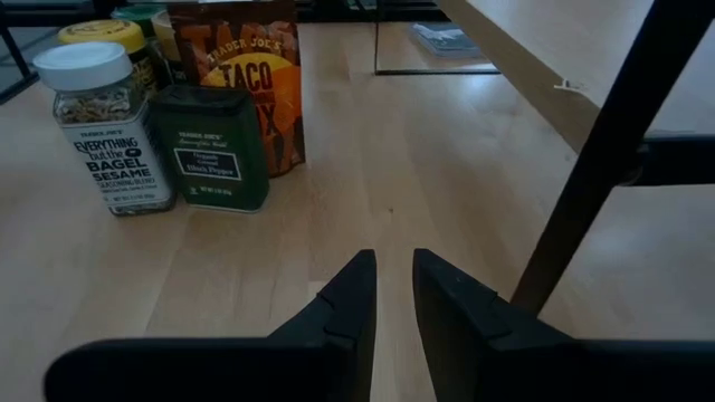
Input: Of the gripper's left or right sides in the wrist camera view, which one lacks the white-lidded jar?
Output: Right
Input: Consider two statements: the white-lidded jar is to the right of the packet at 237,37, and the white-lidded jar is to the left of the packet at 237,37. Which statement holds, the second claim or the first claim?
Output: The second claim
Input: In image coordinates where y increases downward, which object has the smaller y value: the white-lidded jar or the packet at 237,37?
Output: The packet
